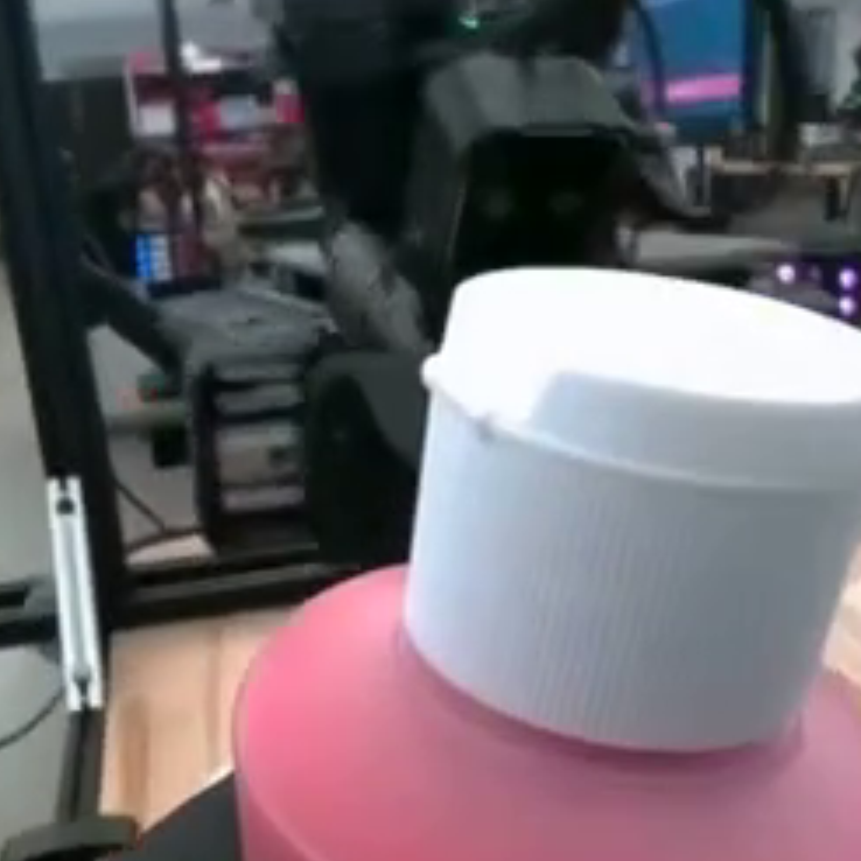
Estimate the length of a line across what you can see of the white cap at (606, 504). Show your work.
True size ≈ 2.5 cm
Opposite edges: (426, 468), (852, 554)
Apparent size = √((852 - 426)² + (554 - 468)²) = 435 px
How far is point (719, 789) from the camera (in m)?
0.067
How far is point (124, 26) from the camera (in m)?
4.236
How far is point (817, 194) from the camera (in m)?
5.405
